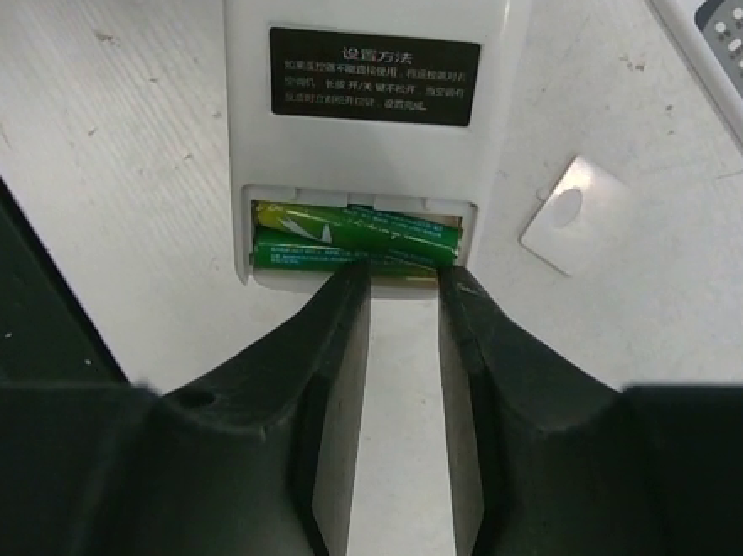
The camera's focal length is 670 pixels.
**Question:** Which half of the photo should I crop off to remove the small white battery cover at column 583, row 218, right or left?
**Answer:** Right

**Question:** Drag the small white battery cover at column 583, row 218 horizontally toward the nearest side edge of the frame. Which of its sides is at the front, right or left?
**Answer:** Right

